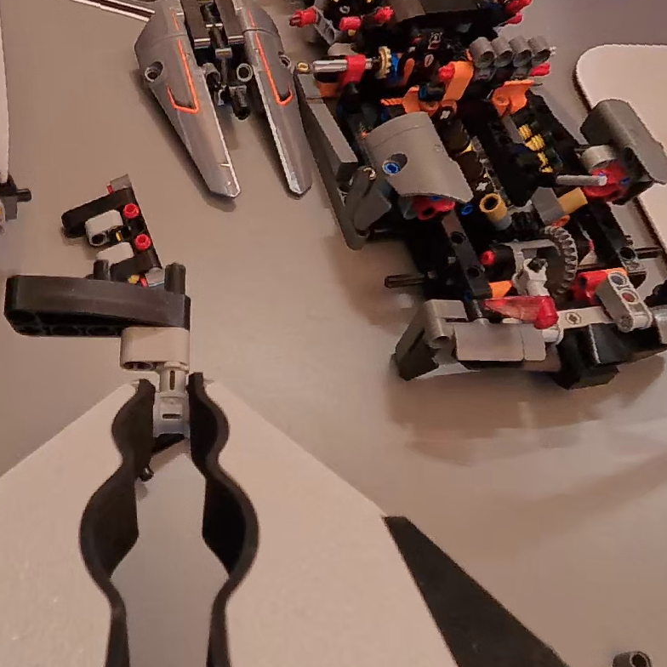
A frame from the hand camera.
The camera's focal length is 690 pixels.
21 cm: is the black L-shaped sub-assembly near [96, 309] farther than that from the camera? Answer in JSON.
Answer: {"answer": false}
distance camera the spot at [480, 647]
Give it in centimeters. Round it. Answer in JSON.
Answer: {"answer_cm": 8}
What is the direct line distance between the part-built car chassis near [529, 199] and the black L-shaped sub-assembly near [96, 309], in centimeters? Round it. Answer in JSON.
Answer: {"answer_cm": 22}
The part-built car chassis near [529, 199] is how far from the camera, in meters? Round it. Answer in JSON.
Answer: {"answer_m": 0.31}
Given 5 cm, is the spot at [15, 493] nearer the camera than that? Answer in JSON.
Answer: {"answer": false}
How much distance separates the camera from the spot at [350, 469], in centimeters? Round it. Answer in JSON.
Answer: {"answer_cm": 25}
